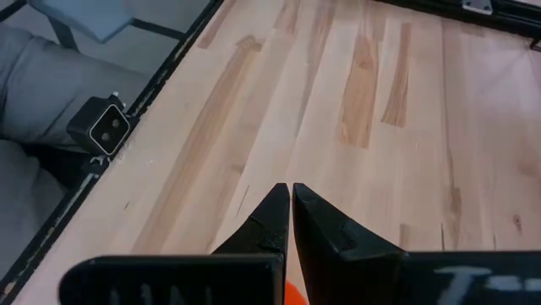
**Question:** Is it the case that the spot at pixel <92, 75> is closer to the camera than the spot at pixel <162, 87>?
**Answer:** No.

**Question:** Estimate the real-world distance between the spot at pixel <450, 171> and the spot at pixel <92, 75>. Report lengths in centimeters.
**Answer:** 67.4 centimeters.

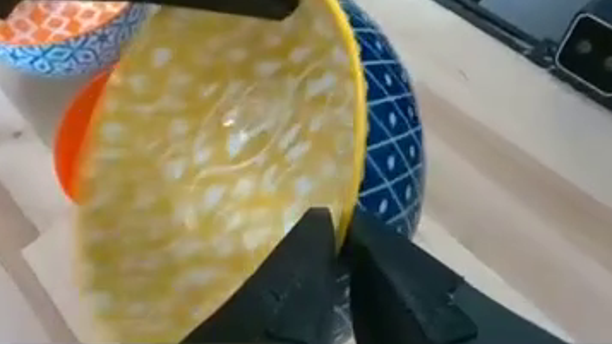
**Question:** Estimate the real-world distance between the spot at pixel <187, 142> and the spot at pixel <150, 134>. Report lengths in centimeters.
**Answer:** 1.1 centimeters.

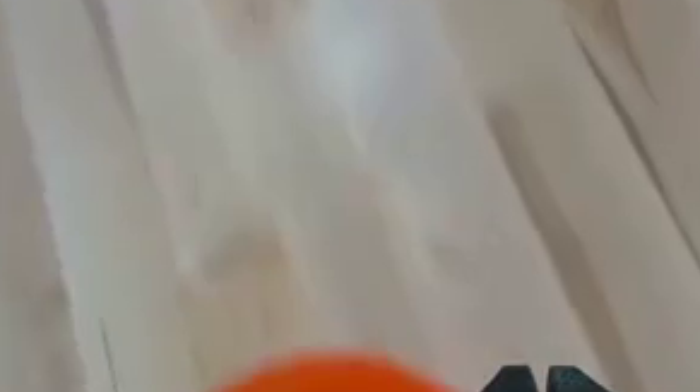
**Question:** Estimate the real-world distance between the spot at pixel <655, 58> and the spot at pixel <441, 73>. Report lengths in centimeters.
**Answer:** 8.1 centimeters.

